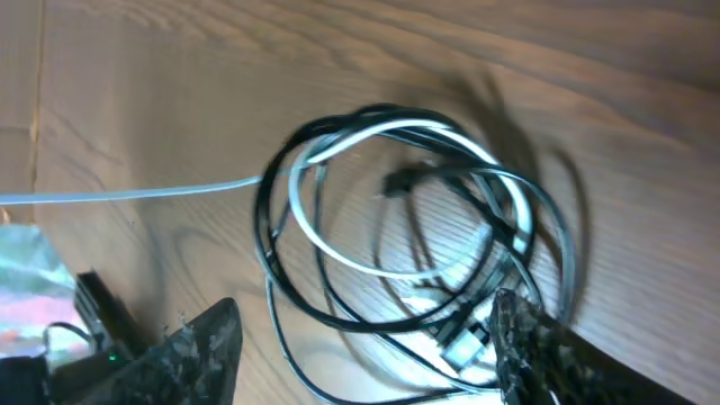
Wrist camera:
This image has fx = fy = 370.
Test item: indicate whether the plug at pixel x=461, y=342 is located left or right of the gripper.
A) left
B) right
B
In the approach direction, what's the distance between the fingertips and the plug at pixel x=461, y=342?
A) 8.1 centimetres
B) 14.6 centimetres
A
